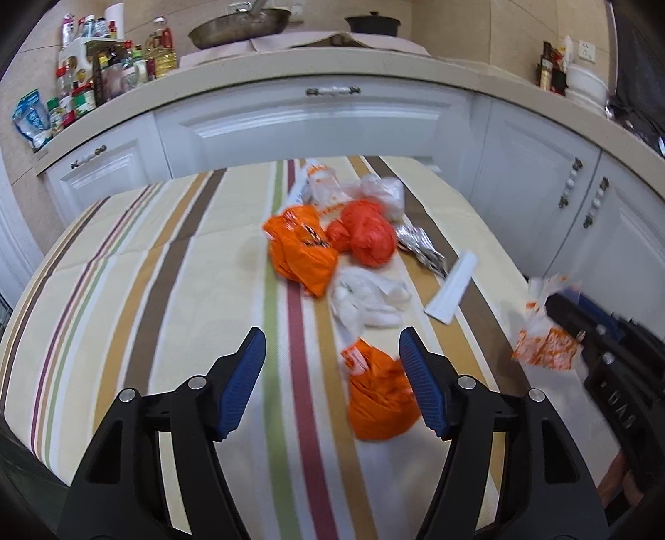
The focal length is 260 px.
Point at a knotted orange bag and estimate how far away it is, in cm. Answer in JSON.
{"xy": [303, 256], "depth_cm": 18.8}
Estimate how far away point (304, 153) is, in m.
0.549
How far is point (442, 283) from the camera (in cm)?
21.6
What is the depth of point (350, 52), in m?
0.387
